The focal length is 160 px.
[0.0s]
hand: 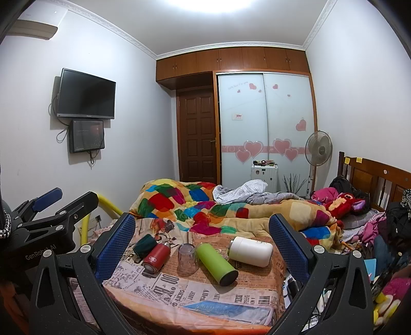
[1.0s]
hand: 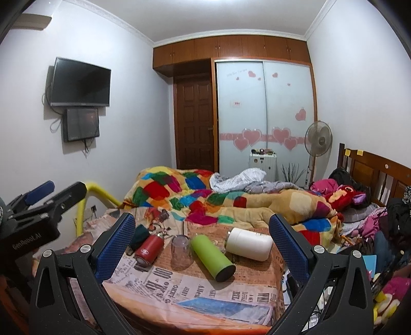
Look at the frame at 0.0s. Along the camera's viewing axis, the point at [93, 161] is 132.7 cm out.
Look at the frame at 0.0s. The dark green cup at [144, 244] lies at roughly 51.1 cm from the camera.
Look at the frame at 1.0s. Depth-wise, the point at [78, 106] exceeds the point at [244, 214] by 21.5 cm.
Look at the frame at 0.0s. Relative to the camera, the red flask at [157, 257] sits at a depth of 45.0 cm.
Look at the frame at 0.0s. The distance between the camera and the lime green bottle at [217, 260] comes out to 42.2 cm.
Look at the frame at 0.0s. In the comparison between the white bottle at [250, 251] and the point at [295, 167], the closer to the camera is the white bottle at [250, 251].
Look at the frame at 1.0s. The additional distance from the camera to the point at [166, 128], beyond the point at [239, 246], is 247.8 cm.
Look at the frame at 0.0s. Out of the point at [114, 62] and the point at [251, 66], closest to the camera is the point at [114, 62].
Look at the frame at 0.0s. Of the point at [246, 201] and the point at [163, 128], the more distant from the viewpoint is the point at [163, 128].
